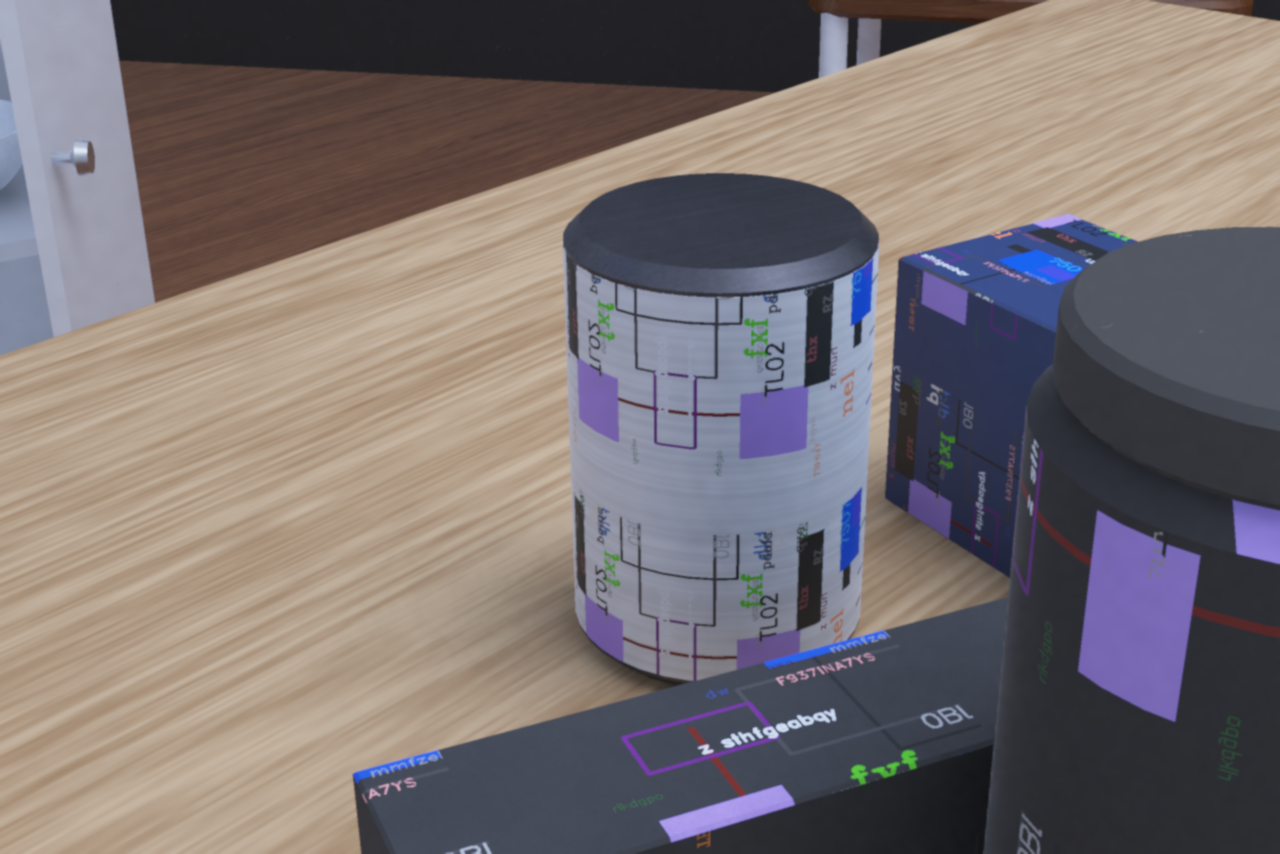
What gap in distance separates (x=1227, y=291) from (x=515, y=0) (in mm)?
2962

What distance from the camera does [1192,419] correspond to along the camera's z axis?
0.240 meters

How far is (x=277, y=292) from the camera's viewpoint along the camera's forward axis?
66.0 cm

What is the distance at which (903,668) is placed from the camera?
36.3 cm

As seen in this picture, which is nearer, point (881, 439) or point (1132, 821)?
point (1132, 821)

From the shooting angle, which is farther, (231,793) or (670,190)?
(670,190)

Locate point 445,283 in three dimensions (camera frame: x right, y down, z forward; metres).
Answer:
(-0.075, -0.055, 0.666)

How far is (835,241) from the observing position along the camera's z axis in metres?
0.389

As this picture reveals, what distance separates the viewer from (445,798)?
0.326 m

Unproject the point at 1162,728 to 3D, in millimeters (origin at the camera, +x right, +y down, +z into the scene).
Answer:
(78, 45, 258)

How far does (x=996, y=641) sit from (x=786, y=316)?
8.3cm

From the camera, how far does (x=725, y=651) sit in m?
0.414

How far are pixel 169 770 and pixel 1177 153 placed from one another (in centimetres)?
57.3

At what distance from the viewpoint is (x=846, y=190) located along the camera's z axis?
0.758m

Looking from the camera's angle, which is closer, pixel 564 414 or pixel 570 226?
pixel 570 226

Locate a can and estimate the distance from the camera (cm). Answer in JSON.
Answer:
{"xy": [718, 419], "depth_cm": 38.7}

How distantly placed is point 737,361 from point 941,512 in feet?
0.423

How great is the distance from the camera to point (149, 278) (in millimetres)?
1602
